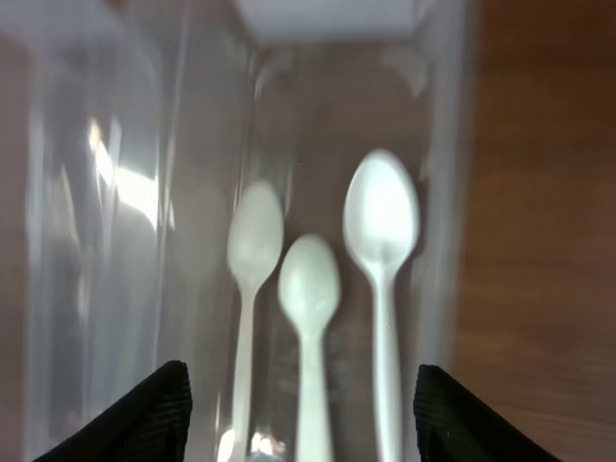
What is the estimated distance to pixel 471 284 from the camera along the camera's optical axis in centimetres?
22.3

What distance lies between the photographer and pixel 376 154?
22.9cm

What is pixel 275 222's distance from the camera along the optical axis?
24.7 cm

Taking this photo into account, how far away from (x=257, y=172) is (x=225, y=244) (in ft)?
0.16

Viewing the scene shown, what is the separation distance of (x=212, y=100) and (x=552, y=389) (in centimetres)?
25.6

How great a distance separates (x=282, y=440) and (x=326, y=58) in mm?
231

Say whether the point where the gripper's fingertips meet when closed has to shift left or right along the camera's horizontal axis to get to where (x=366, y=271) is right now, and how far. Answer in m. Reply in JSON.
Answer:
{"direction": "right", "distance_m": 0.034}

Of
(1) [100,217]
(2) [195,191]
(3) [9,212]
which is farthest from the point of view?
(3) [9,212]

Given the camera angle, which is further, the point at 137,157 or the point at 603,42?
the point at 137,157

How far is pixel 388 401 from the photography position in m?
0.23

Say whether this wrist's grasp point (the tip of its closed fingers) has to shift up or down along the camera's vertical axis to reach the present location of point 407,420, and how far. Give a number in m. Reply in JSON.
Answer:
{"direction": "down", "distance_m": 0.070}

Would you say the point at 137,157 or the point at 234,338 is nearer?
the point at 234,338

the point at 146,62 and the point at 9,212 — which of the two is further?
the point at 9,212

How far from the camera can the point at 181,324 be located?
27.1cm

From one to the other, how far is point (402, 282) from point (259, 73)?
0.507ft

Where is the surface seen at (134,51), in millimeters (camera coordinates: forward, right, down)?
(288, -122, -125)

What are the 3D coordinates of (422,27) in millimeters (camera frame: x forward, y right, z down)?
(234, 65, -115)

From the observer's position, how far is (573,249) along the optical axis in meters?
0.21

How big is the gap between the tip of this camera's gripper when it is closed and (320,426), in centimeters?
16.7

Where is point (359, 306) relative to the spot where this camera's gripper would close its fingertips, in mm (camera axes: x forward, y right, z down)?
(144, 31, 8)

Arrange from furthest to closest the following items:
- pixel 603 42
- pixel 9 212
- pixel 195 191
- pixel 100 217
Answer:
pixel 9 212
pixel 100 217
pixel 195 191
pixel 603 42

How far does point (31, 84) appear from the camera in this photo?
0.32 meters

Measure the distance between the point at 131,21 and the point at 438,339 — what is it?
0.955 ft

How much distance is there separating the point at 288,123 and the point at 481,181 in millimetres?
116

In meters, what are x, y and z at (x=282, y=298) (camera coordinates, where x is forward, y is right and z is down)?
(0.247, -0.015, 0.040)

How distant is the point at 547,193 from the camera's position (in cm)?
21.4

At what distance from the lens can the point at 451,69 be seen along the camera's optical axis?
0.23 m
